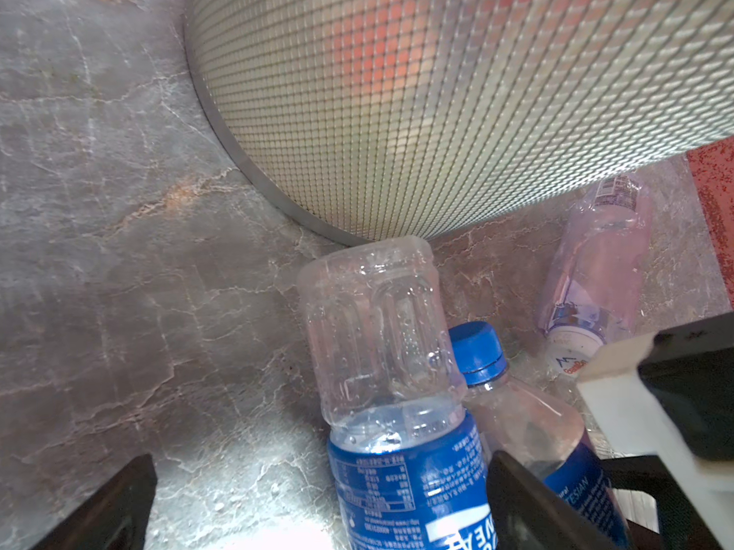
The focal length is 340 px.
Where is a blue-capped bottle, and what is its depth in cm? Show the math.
Position in the image: (405, 456)
Endpoints: (330, 431), (461, 403)
Apparent size = sqrt((461 - 330)^2 + (431 - 403)^2) = 134 px
Physical size ≈ 5.2 cm
Depth = focal length * physical size / apparent size = 340 * 5.2 / 134 = 13.2 cm
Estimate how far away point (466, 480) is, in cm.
12.5
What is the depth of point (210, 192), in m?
0.167
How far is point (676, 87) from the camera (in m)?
0.080
